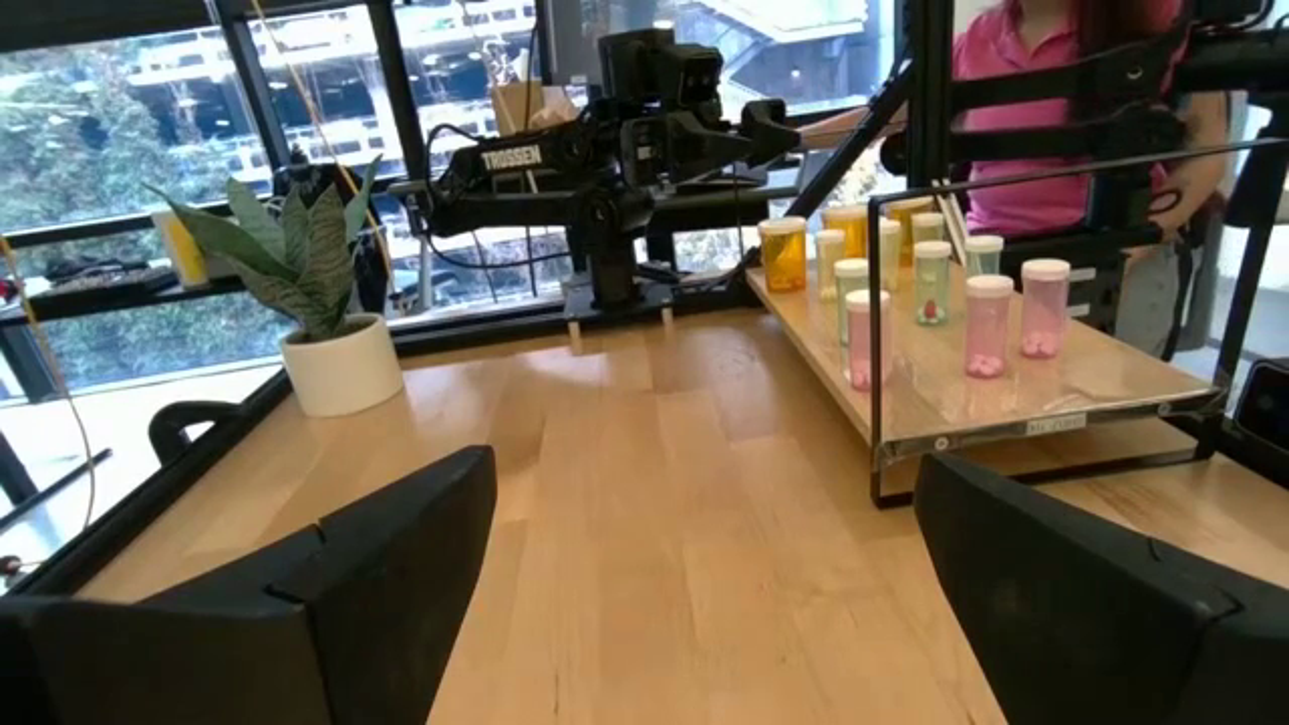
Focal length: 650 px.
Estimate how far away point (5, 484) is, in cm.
251.2
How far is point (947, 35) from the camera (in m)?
0.672
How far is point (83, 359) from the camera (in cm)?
311.7
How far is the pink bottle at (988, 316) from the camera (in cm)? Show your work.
Real size ≈ 6.5 cm
Edges: (986, 378), (990, 277)
Apparent size = sqrt((990 - 986)^2 + (378 - 277)^2) = 101 px
Depth = focal length * real size / apparent size = 650 * 6.5 / 101 = 41.8 cm
